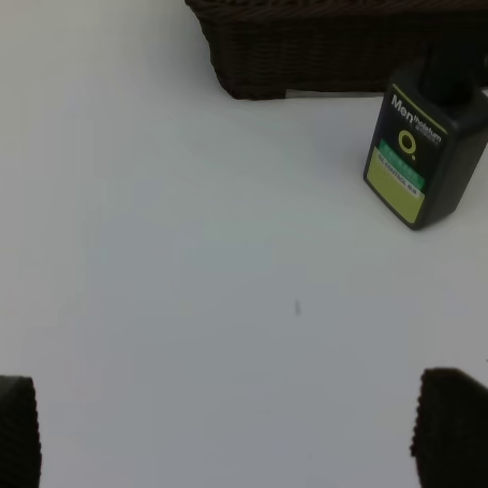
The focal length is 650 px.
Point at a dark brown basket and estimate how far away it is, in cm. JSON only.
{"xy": [365, 39], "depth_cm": 46.7}
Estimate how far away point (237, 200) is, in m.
0.457
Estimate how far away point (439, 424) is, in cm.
11.1
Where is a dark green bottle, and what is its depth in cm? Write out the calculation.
Pixel: (427, 145)
Endpoints: (380, 109), (480, 156)
Apparent size = sqrt((480 - 380)**2 + (156 - 109)**2) = 110 px
Actual size ~ 6.5 cm
Distance from the camera = focal length * actual size / apparent size = 650 * 6.5 / 110 = 38.4 cm
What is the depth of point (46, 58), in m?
0.556
